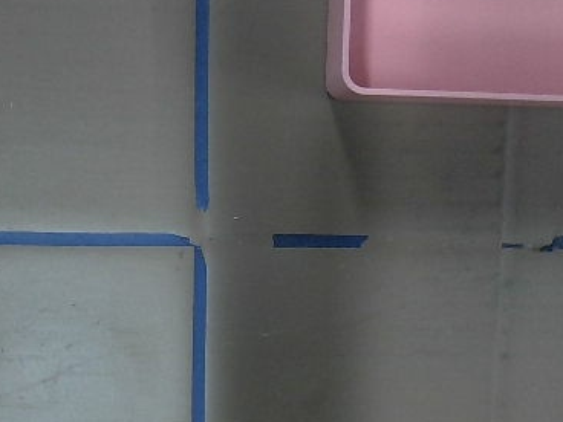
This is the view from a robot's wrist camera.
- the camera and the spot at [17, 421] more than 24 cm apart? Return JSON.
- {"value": true}
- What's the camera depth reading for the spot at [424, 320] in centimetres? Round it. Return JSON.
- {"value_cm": 57}
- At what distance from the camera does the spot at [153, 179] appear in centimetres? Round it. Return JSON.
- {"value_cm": 53}
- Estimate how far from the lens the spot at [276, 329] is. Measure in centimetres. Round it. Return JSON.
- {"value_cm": 55}
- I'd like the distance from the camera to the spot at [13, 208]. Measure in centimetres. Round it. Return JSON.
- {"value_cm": 52}
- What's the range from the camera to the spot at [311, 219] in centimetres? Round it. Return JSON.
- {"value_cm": 55}
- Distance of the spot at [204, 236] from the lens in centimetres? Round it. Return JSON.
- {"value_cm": 54}
